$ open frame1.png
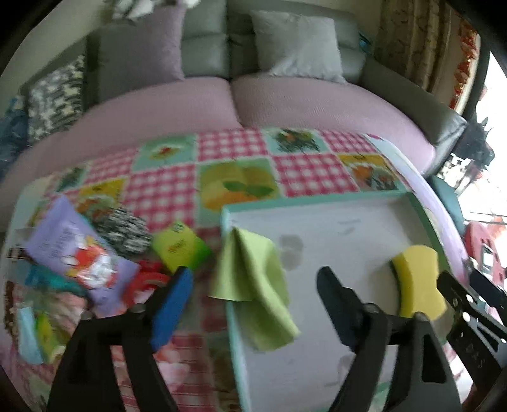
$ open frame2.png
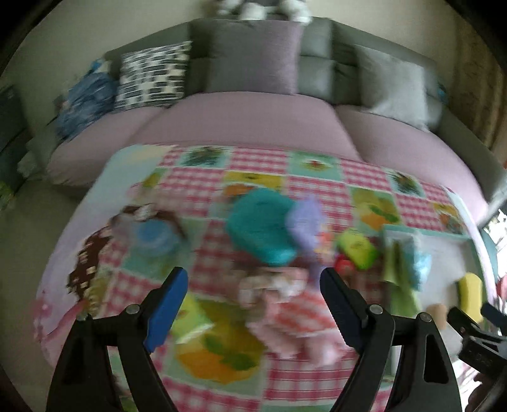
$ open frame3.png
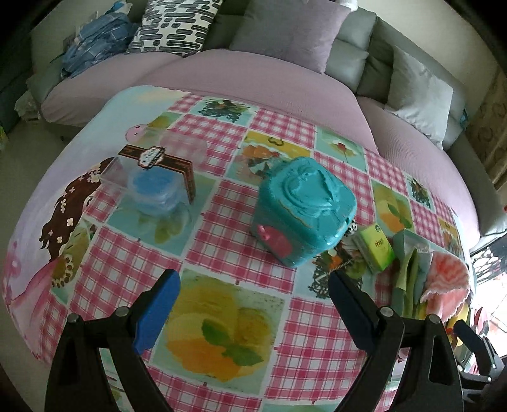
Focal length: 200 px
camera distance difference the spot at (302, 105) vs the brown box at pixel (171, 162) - 23.1 centimeters
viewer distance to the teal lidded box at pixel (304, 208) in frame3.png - 15.0 centimeters
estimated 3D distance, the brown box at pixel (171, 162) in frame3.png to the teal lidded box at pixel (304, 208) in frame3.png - 13.7 centimeters
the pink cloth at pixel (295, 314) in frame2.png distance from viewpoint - 18.9 centimeters
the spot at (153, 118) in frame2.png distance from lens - 67.5 centimeters
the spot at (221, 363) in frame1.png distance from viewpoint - 14.7 centimeters
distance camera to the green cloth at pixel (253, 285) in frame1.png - 15.9 centimeters
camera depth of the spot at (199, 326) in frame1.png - 16.8 centimeters
